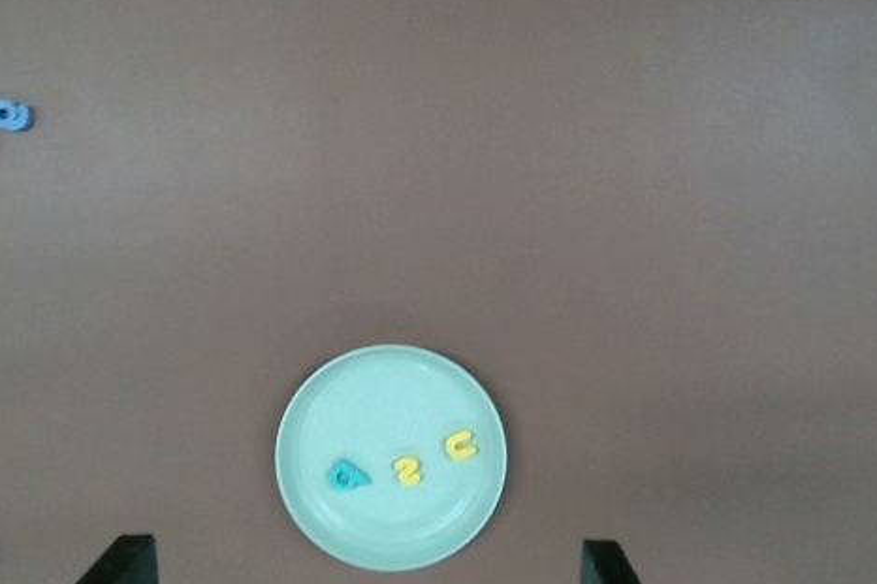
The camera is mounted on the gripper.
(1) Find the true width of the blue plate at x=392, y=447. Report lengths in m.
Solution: 0.198
